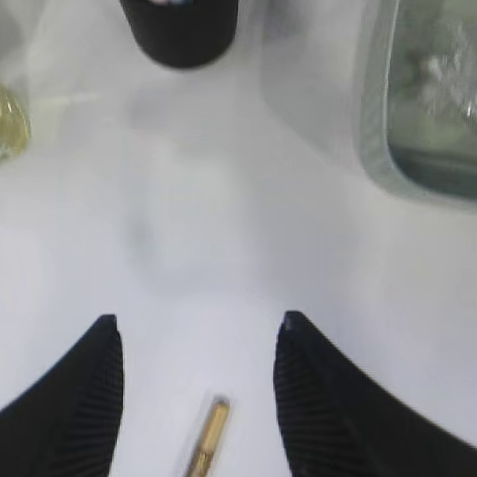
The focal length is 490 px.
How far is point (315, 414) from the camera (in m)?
0.089
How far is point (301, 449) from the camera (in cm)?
9.9
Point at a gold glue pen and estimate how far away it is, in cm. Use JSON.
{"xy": [212, 433], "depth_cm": 33.9}
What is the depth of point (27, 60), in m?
0.379
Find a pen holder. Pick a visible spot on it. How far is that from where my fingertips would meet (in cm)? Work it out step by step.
Where the fingertips would meet: pixel (197, 326), depth: about 12.1 cm
Pen holder: pixel (183, 35), depth: about 31.1 cm
Forward = object depth - fingertip depth = 31.1 - 12.1 = 19.0 cm
Right of the fingertips: about -1.1 cm
Down from the fingertips: about -14.3 cm
Distance = sqrt(forward^2 + right^2 + down^2) = sqrt(19.0^2 + (-1.1)^2 + (-14.3)^2) = 23.8 cm
